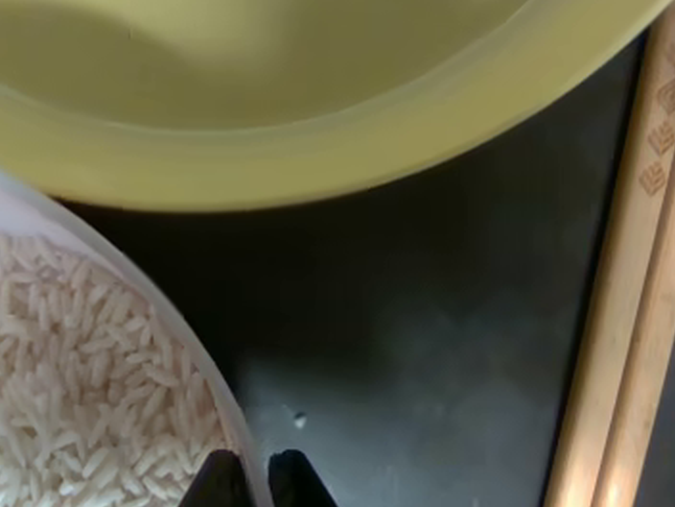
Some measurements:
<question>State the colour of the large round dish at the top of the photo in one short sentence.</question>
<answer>The large round dish is yellow.</answer>
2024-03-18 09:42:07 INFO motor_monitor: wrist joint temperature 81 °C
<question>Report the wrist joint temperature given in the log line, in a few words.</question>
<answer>81 °C</answer>
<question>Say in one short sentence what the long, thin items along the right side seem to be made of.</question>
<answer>They seem to be made of wood, perhaps bamboo.</answer>
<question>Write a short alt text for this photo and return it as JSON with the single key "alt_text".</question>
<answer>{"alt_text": "Close-up from above of a bowl of rice grains beside a round dish on a dark surface, with two long slender sticks at the right."}</answer>
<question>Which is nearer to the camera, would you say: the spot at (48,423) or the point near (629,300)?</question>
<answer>Closer: the spot at (48,423)</answer>
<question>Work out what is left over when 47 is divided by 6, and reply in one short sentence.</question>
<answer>The remainder is 5.</answer>
